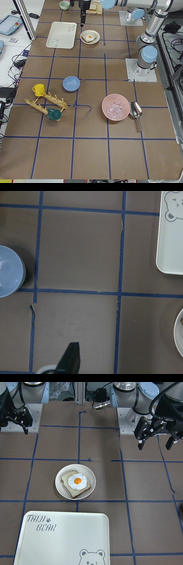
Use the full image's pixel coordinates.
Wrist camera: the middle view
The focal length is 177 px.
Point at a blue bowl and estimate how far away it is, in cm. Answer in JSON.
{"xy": [4, 276], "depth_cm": 49.2}
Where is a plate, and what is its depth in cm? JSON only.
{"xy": [182, 343], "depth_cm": 50.2}
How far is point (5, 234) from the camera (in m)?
0.50
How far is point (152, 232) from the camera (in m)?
0.52
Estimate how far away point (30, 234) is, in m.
0.51
